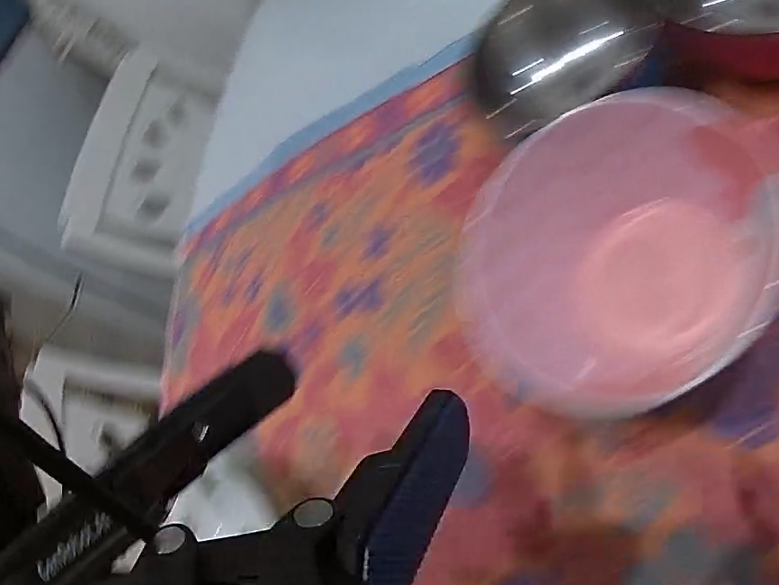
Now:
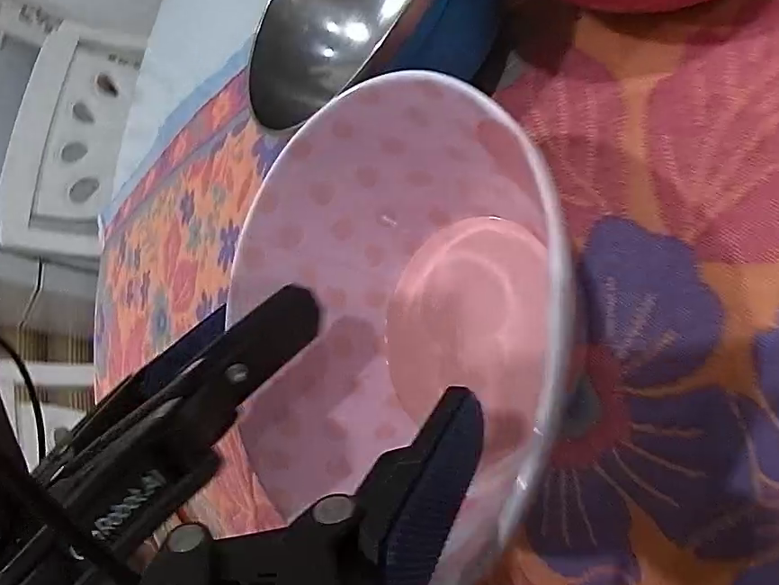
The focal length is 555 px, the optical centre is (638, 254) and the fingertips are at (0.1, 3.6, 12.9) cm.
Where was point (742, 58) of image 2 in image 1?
out of view
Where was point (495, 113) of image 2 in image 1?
[706, 123]
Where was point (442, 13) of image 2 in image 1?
[651, 60]
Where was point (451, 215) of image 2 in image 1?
[634, 203]
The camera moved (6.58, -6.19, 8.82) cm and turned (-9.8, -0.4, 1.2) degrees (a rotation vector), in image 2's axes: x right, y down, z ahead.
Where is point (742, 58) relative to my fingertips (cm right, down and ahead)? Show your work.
Match in image 1: out of view, so can't triangulate
Estimated depth ~ 16.9 cm
Right of the camera ~ 3.4 cm
Down from the camera ~ -6.3 cm
From the fingertips = (right, down, depth) - fingertips = (3.4, -6.3, 16.9) - (0.1, 3.6, 12.9) = (3.3, -9.9, 4.0) cm
Between the fingers? no
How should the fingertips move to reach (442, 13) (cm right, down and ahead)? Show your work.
Match in image 1: (651, 60)
Lens distortion: too large to triangulate
Estimated depth ~ 15.3 cm
Right of the camera ~ -6.1 cm
Down from the camera ~ -7.5 cm
From the fingertips = (right, down, depth) - fingertips = (-6.1, -7.5, 15.3) - (0.1, 3.6, 12.9) = (-6.2, -11.1, 2.4) cm
Between the fingers? no
